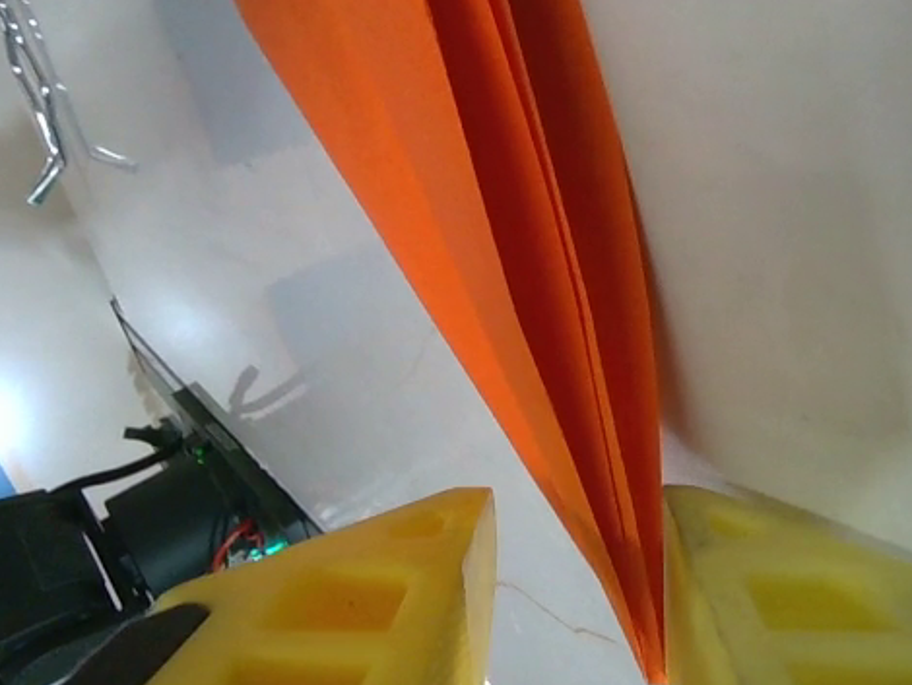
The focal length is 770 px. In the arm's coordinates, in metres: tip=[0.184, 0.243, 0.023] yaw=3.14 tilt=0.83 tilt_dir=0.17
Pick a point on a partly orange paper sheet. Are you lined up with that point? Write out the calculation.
Partly orange paper sheet: pixel (435, 57)
Where the gripper would land if it went straight down: (578, 524)
Gap right in the image ≈ -0.030 m
Gap up in the image ≈ 0.050 m
Image right, in the arm's axes = (cos(yaw), sin(yaw)) = (cos(3.14), sin(3.14)) = (-1.000, 0.002)
Image up, in the arm's axes = (-sin(yaw), cos(yaw)) = (-0.002, -1.000)
Move = gap right * image right + gap up * image up = -0.030 * (-1.000, 0.002) + 0.050 * (-0.002, -1.000) = (0.030, -0.050) m
Goal = tip + move = (0.184, 0.243) + (0.030, -0.050) = (0.214, 0.193) m
Distance to move = sqrt(0.030^2 + (-0.050)^2) = 0.058 m
Lined up (within 0.02 m)? 0.058 >= 0.02, so no
